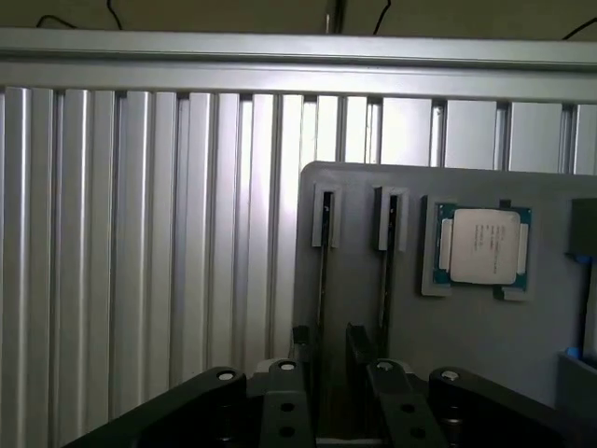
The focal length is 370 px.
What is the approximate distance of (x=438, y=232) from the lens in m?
0.208

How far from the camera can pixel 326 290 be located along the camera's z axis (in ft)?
0.722

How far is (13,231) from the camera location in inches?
9.18

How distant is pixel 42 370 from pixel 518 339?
0.298 metres

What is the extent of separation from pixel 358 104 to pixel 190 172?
0.112 m

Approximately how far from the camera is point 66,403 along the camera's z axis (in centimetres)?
23.4

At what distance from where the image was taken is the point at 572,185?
0.704ft

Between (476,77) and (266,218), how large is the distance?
15.6 centimetres

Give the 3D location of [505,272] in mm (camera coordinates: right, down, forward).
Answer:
(116, 25, 204)

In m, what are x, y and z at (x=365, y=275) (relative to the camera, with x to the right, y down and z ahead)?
(0.040, 0.028, 0.219)

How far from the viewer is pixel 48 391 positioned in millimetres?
234

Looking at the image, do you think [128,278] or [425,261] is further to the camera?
[128,278]

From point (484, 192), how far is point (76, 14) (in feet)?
4.099

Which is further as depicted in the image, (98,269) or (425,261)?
(98,269)

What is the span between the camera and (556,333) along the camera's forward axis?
0.217 metres

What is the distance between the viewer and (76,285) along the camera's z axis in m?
0.233

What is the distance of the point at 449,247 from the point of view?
0.205 metres

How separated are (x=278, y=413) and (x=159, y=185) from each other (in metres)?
0.184

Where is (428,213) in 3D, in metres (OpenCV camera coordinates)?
(0.074, -0.008, 0.208)

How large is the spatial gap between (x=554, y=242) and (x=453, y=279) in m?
0.069
